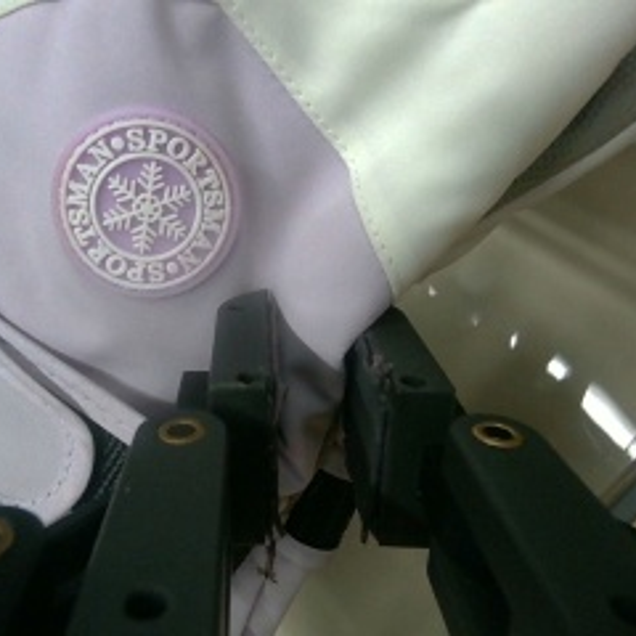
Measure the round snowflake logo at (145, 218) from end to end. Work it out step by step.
Actual size ≈ 2.8 cm
Opposite edges: (145, 117), (145, 292)
Size in the image = 292 − 117 = 175 px
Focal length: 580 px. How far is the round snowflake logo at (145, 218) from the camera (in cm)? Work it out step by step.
Depth = focal length × actual size ÷ size in the image = 580 × 2.8 ÷ 175 = 9.3 cm
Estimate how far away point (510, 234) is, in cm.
24.4
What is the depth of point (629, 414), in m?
0.197
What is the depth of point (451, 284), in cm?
24.4
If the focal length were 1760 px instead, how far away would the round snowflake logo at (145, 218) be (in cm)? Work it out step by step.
Depth = focal length × actual size ÷ size in the image = 1760 × 2.8 ÷ 175 = 28.2 cm
